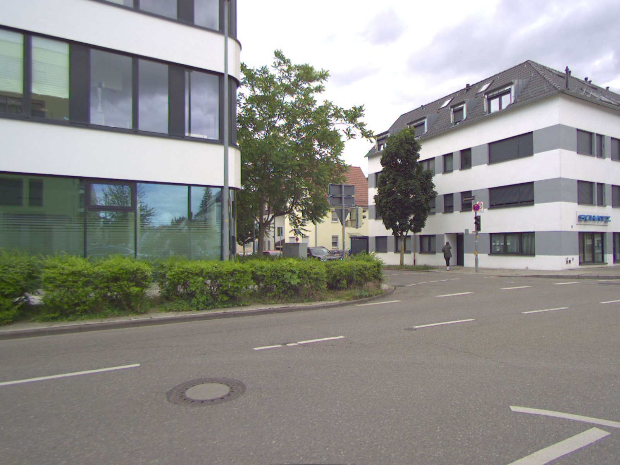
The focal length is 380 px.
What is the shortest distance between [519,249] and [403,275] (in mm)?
9033

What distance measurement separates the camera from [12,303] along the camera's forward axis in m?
8.34

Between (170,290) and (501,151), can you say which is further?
(501,151)

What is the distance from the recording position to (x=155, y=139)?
1208 cm

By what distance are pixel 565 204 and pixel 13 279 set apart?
23884mm

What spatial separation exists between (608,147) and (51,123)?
93.2ft

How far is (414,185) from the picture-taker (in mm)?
25483

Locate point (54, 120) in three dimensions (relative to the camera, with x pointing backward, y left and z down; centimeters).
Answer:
(-1084, 717, -301)

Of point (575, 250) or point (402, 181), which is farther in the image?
point (402, 181)

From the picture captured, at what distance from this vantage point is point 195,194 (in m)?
12.9

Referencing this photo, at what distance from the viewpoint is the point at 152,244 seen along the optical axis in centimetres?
1211

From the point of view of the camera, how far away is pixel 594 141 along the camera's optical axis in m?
22.4

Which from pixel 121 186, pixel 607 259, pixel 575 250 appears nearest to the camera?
pixel 121 186

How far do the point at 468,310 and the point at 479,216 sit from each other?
1838 cm

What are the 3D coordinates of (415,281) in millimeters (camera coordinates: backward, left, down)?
(-15746, -4404, 1935)

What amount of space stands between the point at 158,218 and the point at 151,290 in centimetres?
276

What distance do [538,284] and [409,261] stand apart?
13524 mm

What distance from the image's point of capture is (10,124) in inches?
408

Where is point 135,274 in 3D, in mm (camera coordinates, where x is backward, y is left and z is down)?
(-8540, 3873, 902)

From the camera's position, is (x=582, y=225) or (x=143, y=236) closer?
(x=143, y=236)

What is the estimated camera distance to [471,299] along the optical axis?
379 inches

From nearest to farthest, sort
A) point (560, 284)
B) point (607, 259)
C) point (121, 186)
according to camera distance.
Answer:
point (121, 186)
point (560, 284)
point (607, 259)

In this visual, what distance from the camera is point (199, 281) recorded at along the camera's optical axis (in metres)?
9.06
